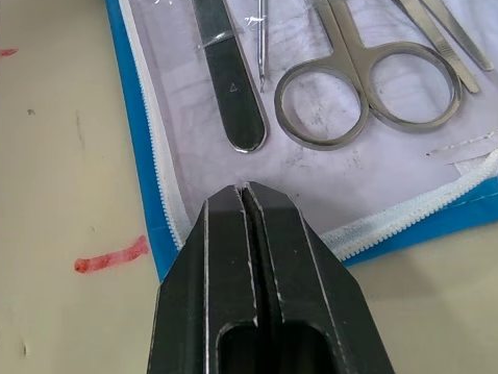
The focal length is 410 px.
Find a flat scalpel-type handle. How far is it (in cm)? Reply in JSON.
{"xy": [223, 63], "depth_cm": 12.2}
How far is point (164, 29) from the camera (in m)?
0.135
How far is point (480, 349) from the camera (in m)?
0.083
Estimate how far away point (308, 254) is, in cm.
7.1
